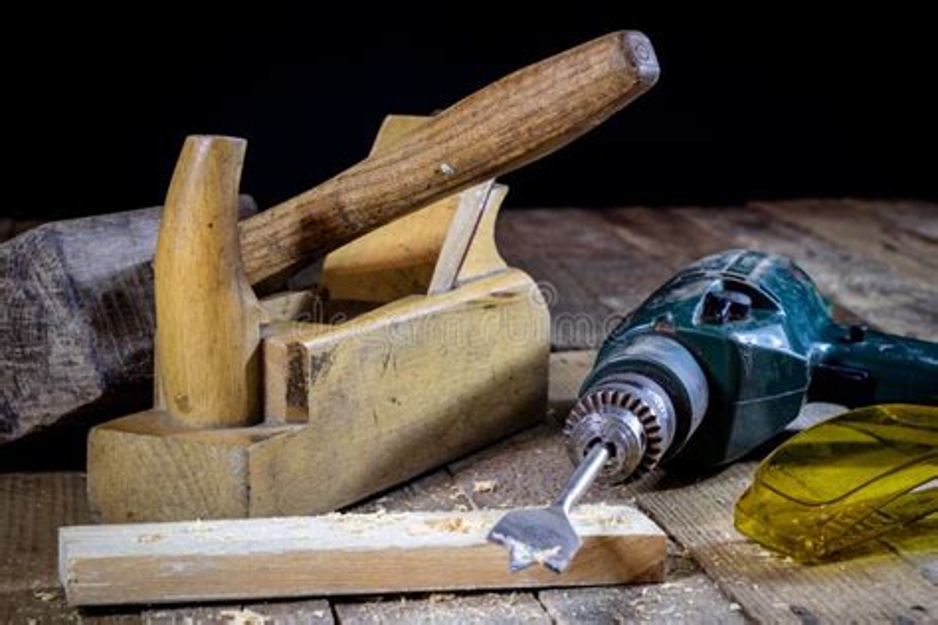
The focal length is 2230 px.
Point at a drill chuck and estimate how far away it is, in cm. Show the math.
Position in the image: (638, 406)
Edges: (578, 461), (685, 349)
Size in pixels = √((685 - 578)² + (461 - 349)²) = 155 px
Physical size ≈ 7.5 cm
Depth = focal length × physical size / size in pixels = 2230 × 7.5 / 155 = 107.9 cm
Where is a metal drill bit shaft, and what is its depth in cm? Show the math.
Position in the image: (549, 523)
Edges: (511, 568), (608, 449)
Size in pixels = √((608 - 511)² + (568 - 449)²) = 154 px
Physical size ≈ 6.8 cm
Depth = focal length × physical size / size in pixels = 2230 × 6.8 / 154 = 98.5 cm
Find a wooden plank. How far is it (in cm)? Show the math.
Position in the image: (339, 554)
Edges: (60, 566), (659, 548)
Size in pixels = √((659 - 60)² + (566 - 548)²) = 599 px
Physical size ≈ 26.9 cm
Depth = focal length × physical size / size in pixels = 2230 × 26.9 / 599 = 100.1 cm
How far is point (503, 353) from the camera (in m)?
1.207
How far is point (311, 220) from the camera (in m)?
1.129
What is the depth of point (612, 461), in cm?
106.2
